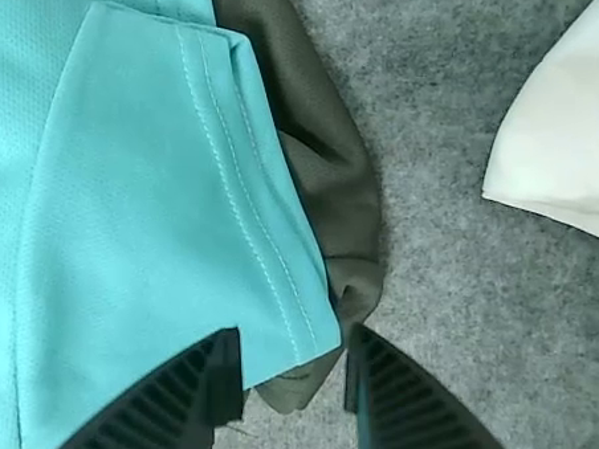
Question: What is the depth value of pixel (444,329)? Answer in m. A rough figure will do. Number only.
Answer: 0.24

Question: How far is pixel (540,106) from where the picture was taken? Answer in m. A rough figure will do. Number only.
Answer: 0.21

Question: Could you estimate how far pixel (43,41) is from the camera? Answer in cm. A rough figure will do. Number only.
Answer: 16

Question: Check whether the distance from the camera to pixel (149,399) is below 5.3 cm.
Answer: no

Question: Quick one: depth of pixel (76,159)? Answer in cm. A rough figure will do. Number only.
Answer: 16

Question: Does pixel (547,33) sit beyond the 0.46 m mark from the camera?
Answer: no

